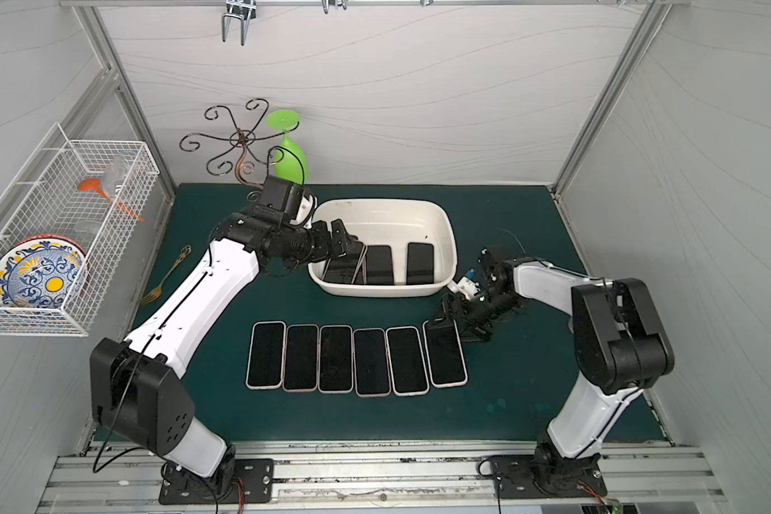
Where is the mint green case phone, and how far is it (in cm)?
(335, 360), 89.0 cm
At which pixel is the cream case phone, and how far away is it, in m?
(405, 350), 0.904 m
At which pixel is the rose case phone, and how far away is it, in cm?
(302, 343), 92.0 cm
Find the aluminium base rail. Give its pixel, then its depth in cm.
(305, 475), 76.2 cm
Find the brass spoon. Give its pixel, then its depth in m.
(149, 297), 1.001 m
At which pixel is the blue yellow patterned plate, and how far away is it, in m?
(37, 272), 0.632 m
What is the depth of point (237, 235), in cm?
56.4
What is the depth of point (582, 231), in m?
1.20
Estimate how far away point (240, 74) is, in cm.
98.7
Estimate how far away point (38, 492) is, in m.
0.74
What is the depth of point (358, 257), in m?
1.02
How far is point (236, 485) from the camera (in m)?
0.74
